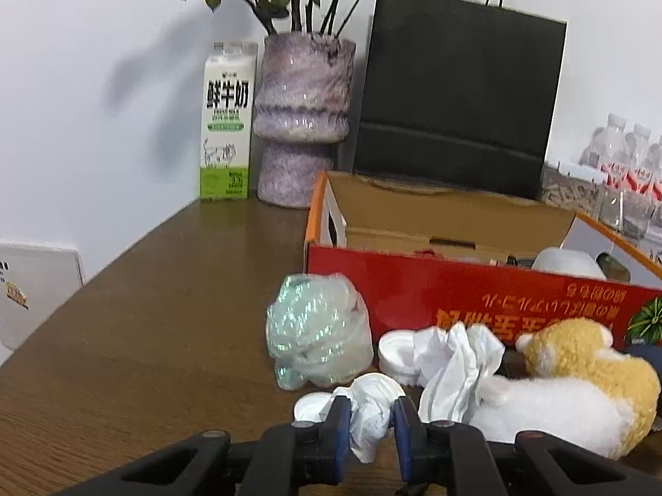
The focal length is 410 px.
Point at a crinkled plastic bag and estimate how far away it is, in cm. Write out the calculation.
Location: (317, 318)
Edge pixels: (308, 275), (326, 387)
Size in pixels = √((326 - 308)² + (387 - 275)²) = 113 px
Actual size ≈ 6.5 cm
Distance = focal length · actual size / size in pixels = 410 · 6.5 / 113 = 23.6 cm
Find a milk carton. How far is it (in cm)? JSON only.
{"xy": [228, 75], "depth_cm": 47.7}
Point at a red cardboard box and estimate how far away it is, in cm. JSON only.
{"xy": [402, 241], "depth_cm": 48.2}
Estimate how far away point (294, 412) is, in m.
0.210
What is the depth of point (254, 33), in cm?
53.1
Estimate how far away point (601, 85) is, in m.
0.547
